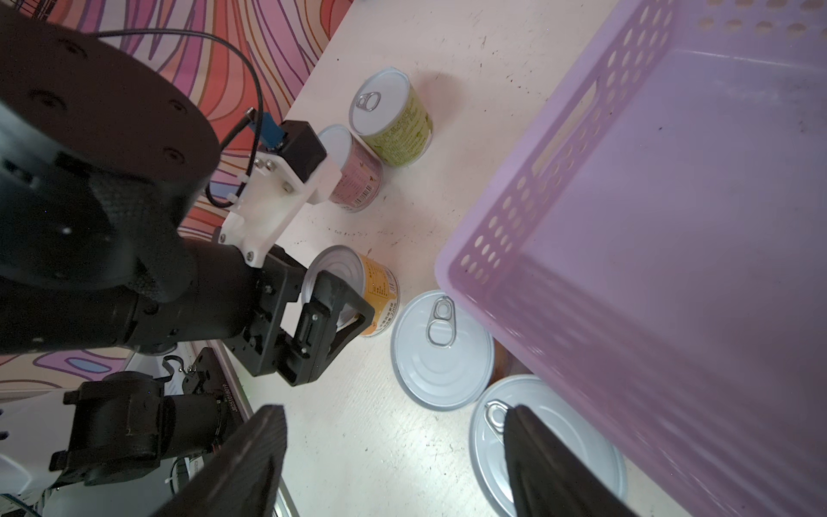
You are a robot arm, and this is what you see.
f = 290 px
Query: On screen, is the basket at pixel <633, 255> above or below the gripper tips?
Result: In the shot, the basket at pixel <633, 255> is above the gripper tips.
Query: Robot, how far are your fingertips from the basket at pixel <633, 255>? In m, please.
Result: Distance is 0.213 metres.
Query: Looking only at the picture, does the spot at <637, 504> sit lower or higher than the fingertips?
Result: The spot at <637, 504> is lower in the picture.
